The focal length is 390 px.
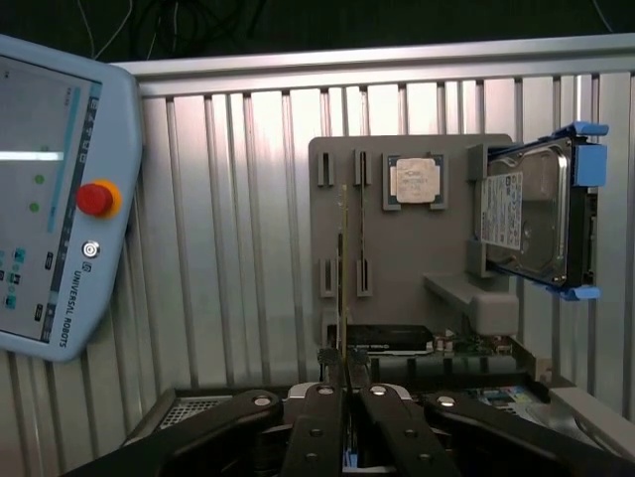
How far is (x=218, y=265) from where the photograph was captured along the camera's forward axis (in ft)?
1.37

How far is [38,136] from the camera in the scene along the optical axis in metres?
0.37

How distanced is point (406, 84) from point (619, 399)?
0.42 meters

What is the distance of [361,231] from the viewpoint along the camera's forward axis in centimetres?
39.9

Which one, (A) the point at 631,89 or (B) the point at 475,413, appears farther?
(A) the point at 631,89

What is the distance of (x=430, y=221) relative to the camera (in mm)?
404

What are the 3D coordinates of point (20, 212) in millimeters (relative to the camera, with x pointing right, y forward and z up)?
(-291, 379, 31)

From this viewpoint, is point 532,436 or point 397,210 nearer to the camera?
point 532,436

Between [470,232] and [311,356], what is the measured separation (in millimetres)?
215

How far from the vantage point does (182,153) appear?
15.98 inches

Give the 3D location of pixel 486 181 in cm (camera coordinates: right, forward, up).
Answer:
(16.1, 36.7, 5.9)

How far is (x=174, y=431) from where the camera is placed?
0.282ft

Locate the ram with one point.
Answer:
(343,249)

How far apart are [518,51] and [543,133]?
0.09 m

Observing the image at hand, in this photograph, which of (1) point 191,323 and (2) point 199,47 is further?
(2) point 199,47

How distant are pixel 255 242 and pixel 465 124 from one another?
0.825ft

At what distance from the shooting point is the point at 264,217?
0.41m

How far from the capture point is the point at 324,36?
1175mm
